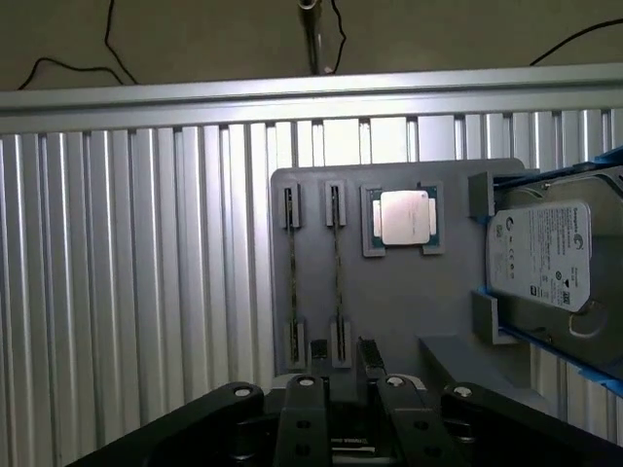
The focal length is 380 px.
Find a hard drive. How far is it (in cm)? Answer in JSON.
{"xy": [561, 297], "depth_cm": 21.1}
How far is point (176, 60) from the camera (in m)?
1.185
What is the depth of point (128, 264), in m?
0.329
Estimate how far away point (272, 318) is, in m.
0.326
